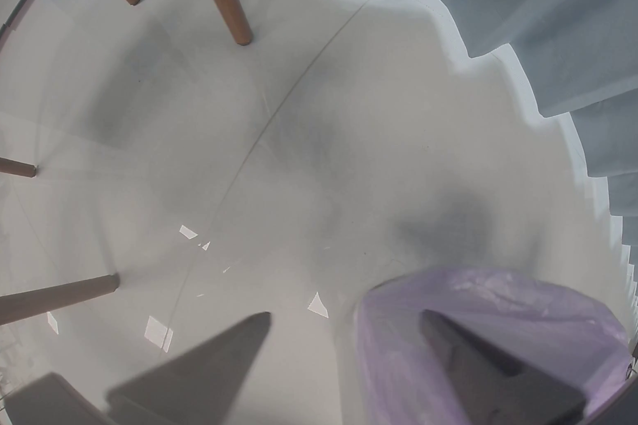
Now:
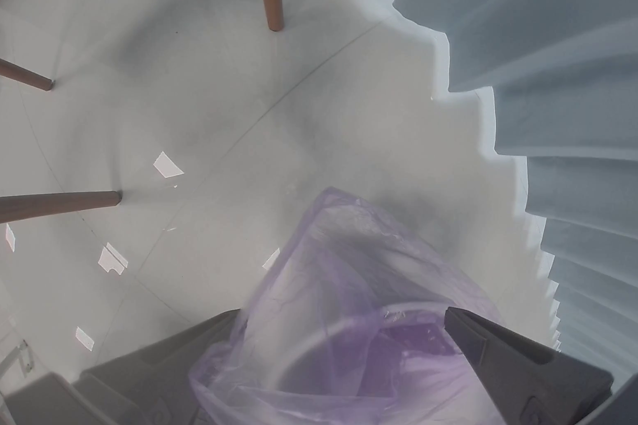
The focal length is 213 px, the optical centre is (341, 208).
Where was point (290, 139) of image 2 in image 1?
[296, 164]
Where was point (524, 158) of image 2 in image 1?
[567, 115]
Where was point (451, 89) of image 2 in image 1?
[471, 55]
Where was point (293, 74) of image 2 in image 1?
[280, 85]
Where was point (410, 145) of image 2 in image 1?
[447, 132]
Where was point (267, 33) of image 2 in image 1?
[236, 50]
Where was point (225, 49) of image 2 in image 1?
[196, 81]
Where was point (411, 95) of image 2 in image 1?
[427, 73]
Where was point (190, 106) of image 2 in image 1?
[170, 155]
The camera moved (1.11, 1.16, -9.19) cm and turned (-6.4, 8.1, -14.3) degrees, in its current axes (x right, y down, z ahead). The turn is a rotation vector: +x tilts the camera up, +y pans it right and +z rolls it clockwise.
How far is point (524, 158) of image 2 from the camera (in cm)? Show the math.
Match in image 1: (567, 115)
Lens distortion: too large to triangulate
Estimated depth ≈ 47.7 cm
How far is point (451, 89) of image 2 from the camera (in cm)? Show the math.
Match in image 1: (471, 55)
Lens distortion: too large to triangulate
Estimated depth ≈ 36.0 cm
